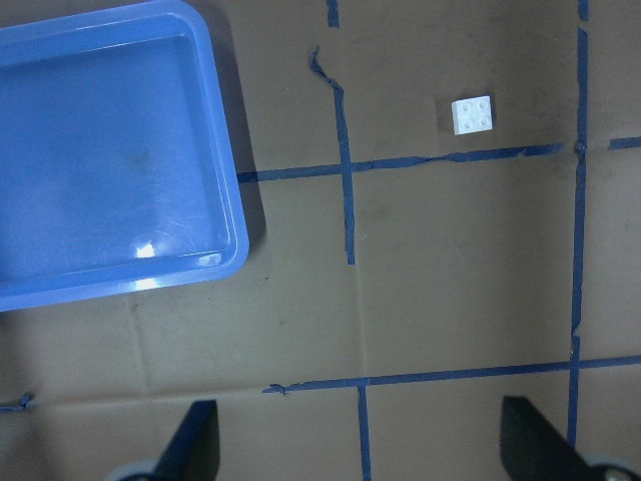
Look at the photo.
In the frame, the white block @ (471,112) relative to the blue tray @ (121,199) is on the right.
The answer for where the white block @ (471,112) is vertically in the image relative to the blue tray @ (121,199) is up.
